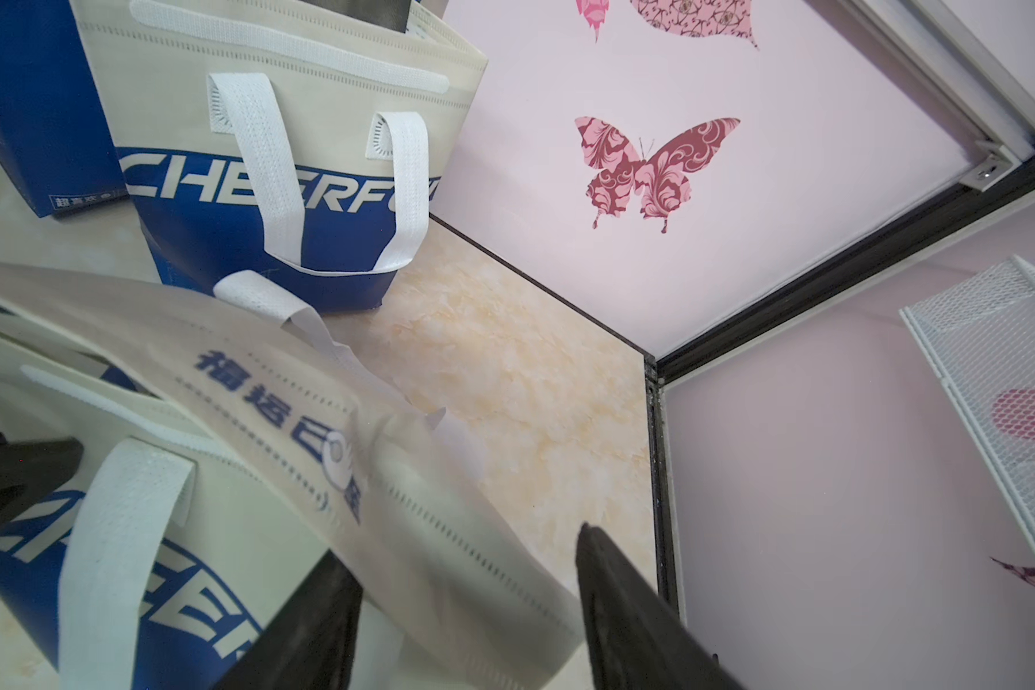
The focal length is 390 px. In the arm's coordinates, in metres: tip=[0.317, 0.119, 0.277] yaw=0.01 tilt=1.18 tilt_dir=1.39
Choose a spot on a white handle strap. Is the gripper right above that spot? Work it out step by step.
White handle strap: pixel (128, 513)
Spot straight below the gripper: (314, 621)
Offset right in the picture ≈ -0.090 m
Offset up in the picture ≈ 0.015 m
Picture right, in the arm's axes = (cos(yaw), sin(yaw)) = (cos(0.01), sin(0.01)) = (1.000, 0.010)
Picture up, in the arm's axes = (-sin(yaw), cos(yaw)) = (-0.010, 1.000)
Move = offset right * picture right + offset up * picture up = -0.090 * (1.000, 0.010) + 0.015 * (-0.010, 1.000) = (-0.090, 0.014) m
Target = tip + move = (0.317, 0.119) + (-0.090, 0.014) = (0.227, 0.133) m
Distance to move = sqrt((-0.090)^2 + 0.014^2) = 0.091 m
Lined up (within 0.02 m)? 0.091 >= 0.02, so no
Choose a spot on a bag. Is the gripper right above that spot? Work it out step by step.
Bag: pixel (285, 116)
Spot straight below the gripper: (314, 621)
Offset right in the picture ≈ -0.099 m
Offset up in the picture ≈ 0.207 m
Picture right, in the arm's axes = (cos(yaw), sin(yaw)) = (cos(0.01), sin(0.01)) = (1.000, 0.010)
Picture up, in the arm's axes = (-sin(yaw), cos(yaw)) = (-0.010, 1.000)
Move = offset right * picture right + offset up * picture up = -0.099 * (1.000, 0.010) + 0.207 * (-0.010, 1.000) = (-0.101, 0.206) m
Target = tip + move = (0.317, 0.119) + (-0.101, 0.206) = (0.216, 0.325) m
Distance to move = sqrt((-0.101)^2 + 0.206^2) = 0.229 m
Lined up (within 0.02 m)? 0.229 >= 0.02, so no
